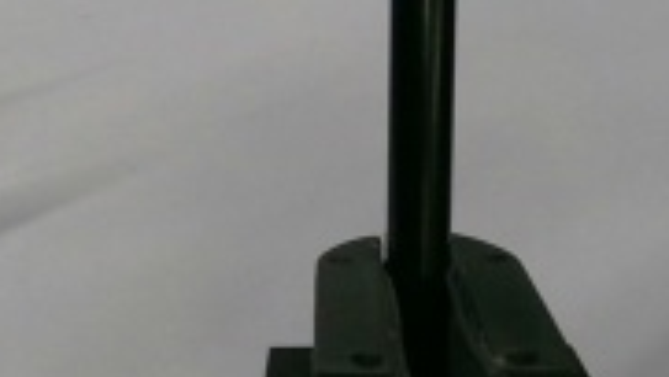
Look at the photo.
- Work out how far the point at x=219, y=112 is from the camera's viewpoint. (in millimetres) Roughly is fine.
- Seen from the camera, the point at x=219, y=112 lies at a depth of 282 mm.
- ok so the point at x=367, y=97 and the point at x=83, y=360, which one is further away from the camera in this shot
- Of the pair the point at x=367, y=97 and the point at x=83, y=360, the one farther out is the point at x=367, y=97.
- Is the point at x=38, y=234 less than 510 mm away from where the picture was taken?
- yes
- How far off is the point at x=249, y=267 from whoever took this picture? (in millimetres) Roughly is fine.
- From the lens, the point at x=249, y=267 is about 228 mm away.
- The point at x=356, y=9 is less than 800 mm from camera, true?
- yes
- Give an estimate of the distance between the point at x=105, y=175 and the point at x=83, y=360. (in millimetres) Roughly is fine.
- The Euclidean distance from the point at x=105, y=175 to the point at x=83, y=360 measures 73 mm.
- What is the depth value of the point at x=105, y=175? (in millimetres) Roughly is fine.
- The photo places the point at x=105, y=175 at a depth of 256 mm.
